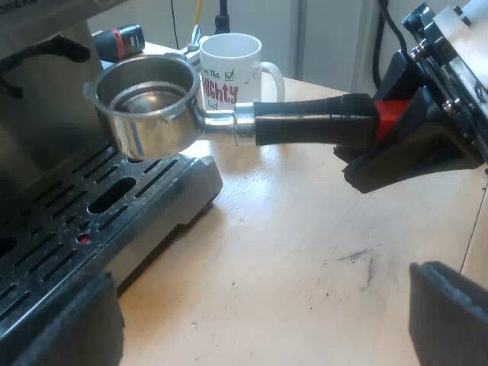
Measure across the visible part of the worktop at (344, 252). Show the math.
True span ~ 29.4 cm
Endpoints: (163, 252), (466, 252)
Span in pixels = 466 - 163 = 303 px
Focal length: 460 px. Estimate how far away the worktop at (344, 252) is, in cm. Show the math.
Distance from the camera = focal length * true span / span in pixels = 460 * 29.4 / 303 = 44.6 cm
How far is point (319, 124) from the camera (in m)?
0.271
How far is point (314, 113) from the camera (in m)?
0.271
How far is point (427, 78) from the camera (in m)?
0.255
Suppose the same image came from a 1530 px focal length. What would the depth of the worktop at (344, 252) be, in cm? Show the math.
Distance from the camera = focal length * true span / span in pixels = 1530 * 29.4 / 303 = 148.5 cm
